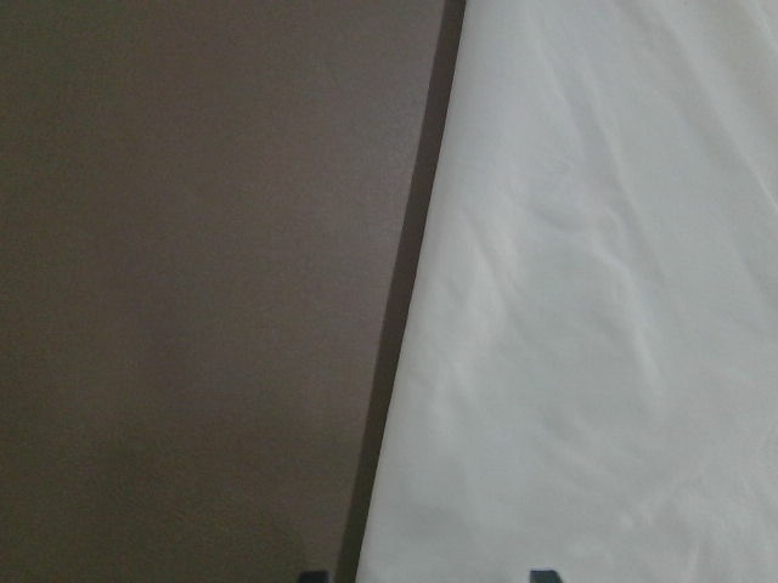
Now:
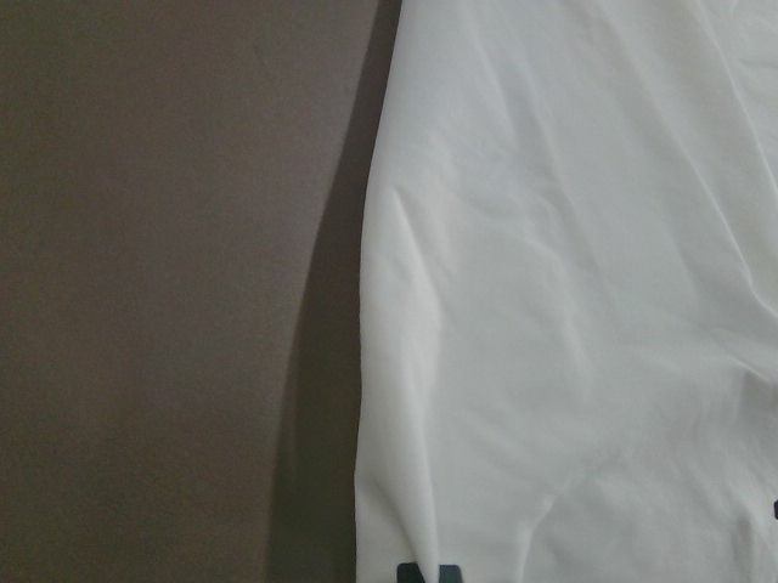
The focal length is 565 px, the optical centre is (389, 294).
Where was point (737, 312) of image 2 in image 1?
out of view
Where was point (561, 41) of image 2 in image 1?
[622, 48]
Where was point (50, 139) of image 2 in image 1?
[136, 159]
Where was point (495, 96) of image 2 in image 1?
[559, 106]
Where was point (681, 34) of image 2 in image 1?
[738, 38]
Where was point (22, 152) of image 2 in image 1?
[110, 173]
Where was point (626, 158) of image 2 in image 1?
[690, 166]
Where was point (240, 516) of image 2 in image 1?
[324, 537]
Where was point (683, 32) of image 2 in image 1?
[741, 35]
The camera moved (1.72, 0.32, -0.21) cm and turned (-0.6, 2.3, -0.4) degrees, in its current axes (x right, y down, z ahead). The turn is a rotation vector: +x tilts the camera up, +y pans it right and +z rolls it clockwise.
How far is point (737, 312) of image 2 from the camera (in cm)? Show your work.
Match in image 1: out of view, so can't triangulate
Estimated depth ~ 28.9 cm
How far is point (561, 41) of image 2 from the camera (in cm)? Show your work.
Match in image 1: (622, 48)
Lens distortion: small
Without the rotation = (622, 48) rotated by (0.6, -2.3, 0.4) degrees = (599, 46)
Disparity in x = 599 - 561 = 38 px
Pixels from centre = 599 - 389 = 210 px
Depth = (focal length * move right - pixels from centre * move ahead) / disparity = (565 * 1.72 - 210 * (-0.21)) / 38 = (971.8 - (-44.1)) / 38 = 1015.9 / 38 = 26.7 cm
